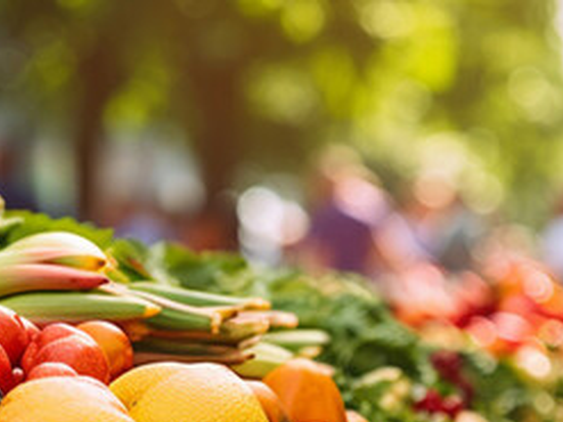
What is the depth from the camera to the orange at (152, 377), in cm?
403.9
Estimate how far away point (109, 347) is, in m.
4.359
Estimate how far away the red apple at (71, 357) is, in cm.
402.3
